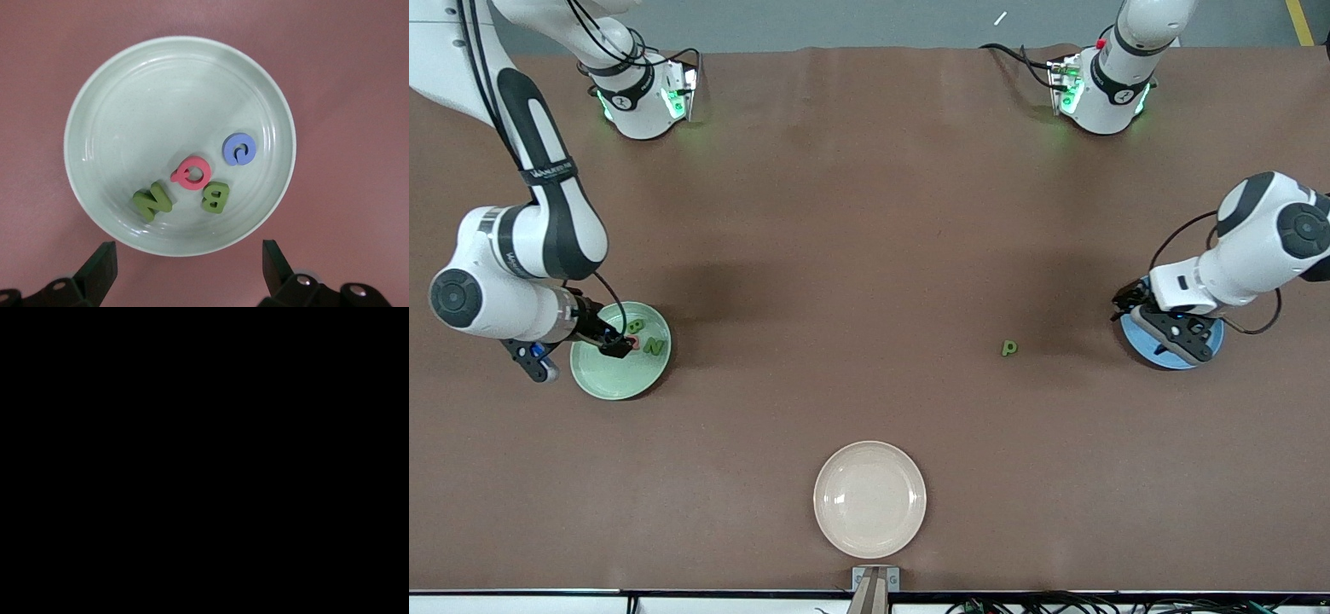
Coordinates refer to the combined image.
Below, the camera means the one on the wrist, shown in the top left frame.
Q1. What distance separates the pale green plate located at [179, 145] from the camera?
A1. Maybe 23.2 centimetres.

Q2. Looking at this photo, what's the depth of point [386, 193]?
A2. That's 27.7 centimetres.

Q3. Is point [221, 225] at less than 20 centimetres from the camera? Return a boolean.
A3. False

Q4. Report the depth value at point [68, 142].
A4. It's 19.7 centimetres away.

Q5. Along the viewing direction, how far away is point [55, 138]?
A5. Approximately 22.2 centimetres.

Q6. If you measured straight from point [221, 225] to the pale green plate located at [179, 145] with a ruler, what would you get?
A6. Somewhere around 9.3 centimetres.

